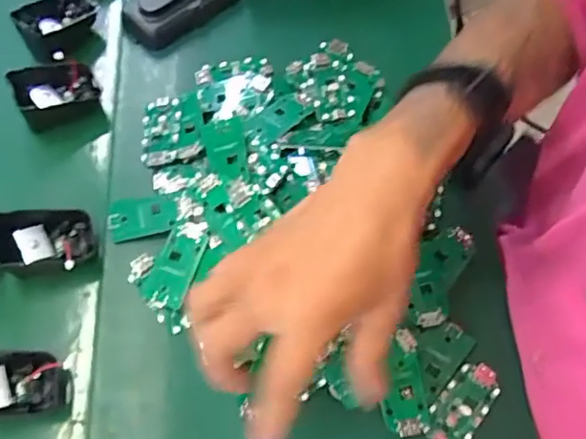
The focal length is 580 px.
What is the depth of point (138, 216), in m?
0.429
